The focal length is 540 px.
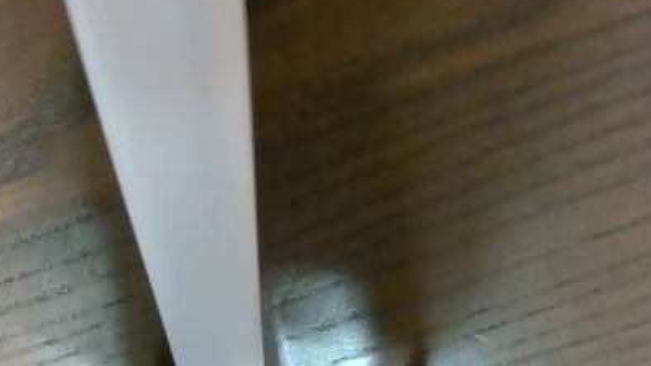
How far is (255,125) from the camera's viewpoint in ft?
0.252

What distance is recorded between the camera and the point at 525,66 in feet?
0.249

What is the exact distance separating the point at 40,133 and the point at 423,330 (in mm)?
68

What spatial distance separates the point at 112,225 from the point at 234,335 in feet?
0.086

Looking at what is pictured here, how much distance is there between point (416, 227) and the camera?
0.274 ft

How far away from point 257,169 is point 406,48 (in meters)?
0.027

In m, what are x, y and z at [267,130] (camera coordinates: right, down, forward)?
(-0.008, -0.007, 0.077)

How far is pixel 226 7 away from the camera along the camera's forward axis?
0.069 metres

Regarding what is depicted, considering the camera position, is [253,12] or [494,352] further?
[494,352]

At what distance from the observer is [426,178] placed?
0.081 m

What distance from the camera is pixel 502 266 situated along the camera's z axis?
0.086 meters

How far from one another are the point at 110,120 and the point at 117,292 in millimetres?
30

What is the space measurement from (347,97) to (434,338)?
0.044 m

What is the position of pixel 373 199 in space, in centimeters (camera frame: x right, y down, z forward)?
(0.7, 0.3, 8.1)

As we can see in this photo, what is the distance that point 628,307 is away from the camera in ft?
0.295

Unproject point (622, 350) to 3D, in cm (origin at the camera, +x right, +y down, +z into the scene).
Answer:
(5.1, 2.9, 9.3)

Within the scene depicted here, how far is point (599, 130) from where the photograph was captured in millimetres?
80

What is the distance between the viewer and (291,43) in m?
0.073
